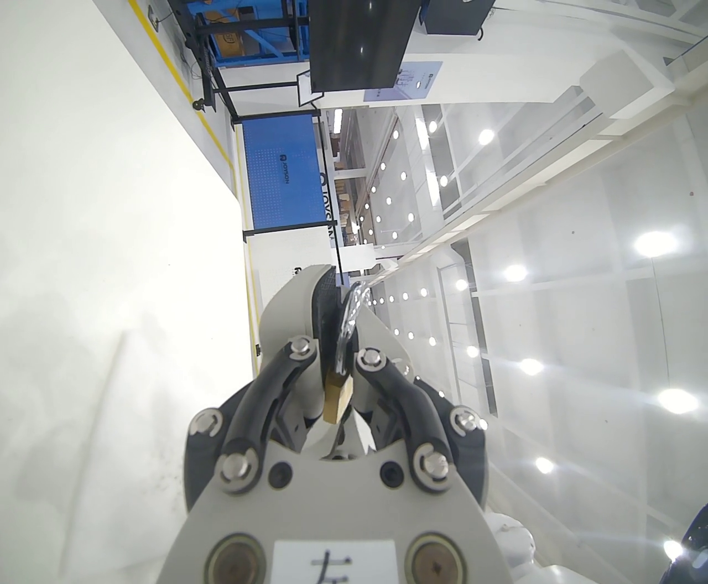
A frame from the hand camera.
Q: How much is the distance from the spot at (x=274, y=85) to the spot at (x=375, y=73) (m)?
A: Roughly 1.10 m.
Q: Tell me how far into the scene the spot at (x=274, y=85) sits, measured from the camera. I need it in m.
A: Depth: 2.59 m.
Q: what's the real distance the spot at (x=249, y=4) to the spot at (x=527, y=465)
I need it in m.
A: Around 7.76 m, point to point.
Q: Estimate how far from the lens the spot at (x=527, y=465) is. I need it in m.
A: Estimated at 4.89 m.
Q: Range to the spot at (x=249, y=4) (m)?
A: It's roughly 1.99 m from the lens.
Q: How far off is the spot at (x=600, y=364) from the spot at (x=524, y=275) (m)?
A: Straight line: 1.68 m.
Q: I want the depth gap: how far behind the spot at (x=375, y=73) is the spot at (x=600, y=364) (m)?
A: 1.28 m more distance.
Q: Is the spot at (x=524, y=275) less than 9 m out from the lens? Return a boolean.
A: true
